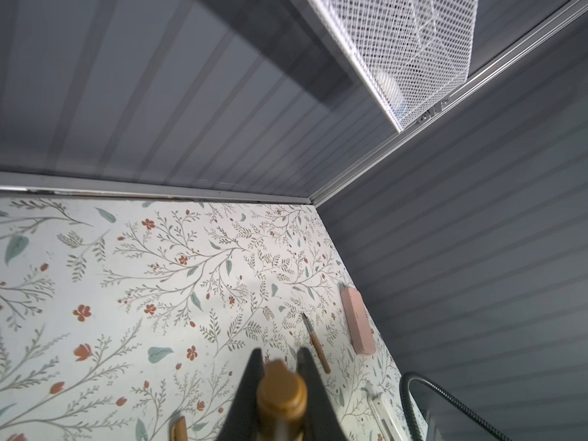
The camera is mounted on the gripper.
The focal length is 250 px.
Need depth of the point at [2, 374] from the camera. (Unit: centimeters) 20.0 centimeters
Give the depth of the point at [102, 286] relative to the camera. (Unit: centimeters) 28.9 centimeters
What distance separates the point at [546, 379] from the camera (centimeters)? 64.7 centimeters
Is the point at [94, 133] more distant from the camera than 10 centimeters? Yes
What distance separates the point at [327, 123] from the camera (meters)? 0.550 meters
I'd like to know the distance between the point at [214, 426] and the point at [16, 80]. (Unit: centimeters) 41.7 centimeters
